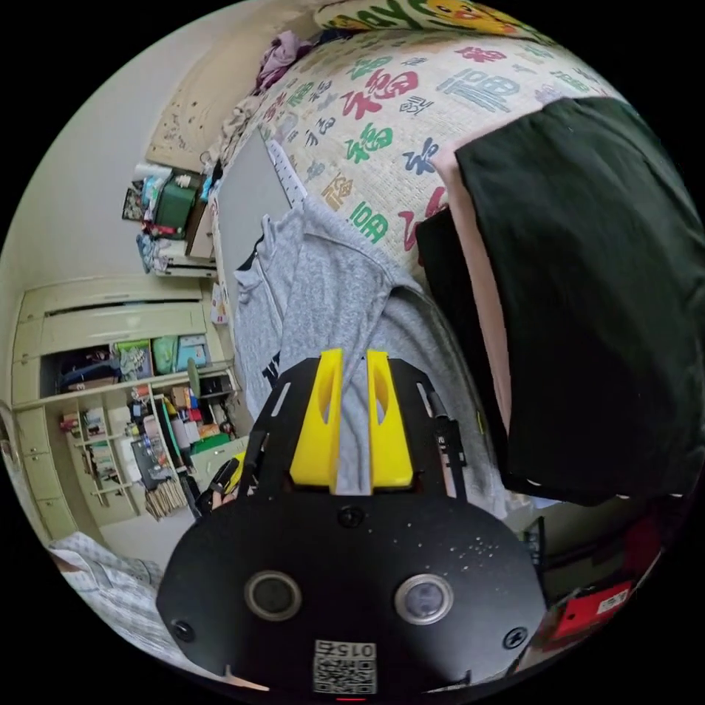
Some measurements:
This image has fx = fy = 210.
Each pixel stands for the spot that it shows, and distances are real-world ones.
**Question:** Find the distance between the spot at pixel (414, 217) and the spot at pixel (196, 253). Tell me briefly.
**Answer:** I get 169.1 cm.

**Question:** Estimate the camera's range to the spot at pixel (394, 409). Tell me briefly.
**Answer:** Roughly 8.0 cm.

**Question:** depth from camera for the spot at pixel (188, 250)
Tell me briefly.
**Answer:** 117.2 cm from the camera.

